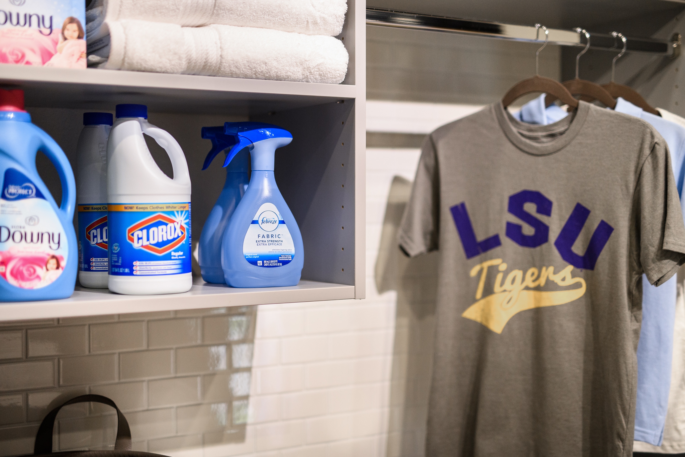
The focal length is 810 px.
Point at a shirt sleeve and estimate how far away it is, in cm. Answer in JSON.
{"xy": [422, 206], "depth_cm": 157.7}
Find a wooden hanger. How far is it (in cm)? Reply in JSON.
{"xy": [540, 83], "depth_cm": 151.4}
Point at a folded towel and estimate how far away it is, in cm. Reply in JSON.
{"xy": [225, 53], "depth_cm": 110.9}
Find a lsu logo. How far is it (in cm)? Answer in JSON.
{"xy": [531, 276], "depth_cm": 149.2}
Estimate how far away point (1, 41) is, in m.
1.040
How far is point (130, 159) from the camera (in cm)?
110.3
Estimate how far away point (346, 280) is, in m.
1.218
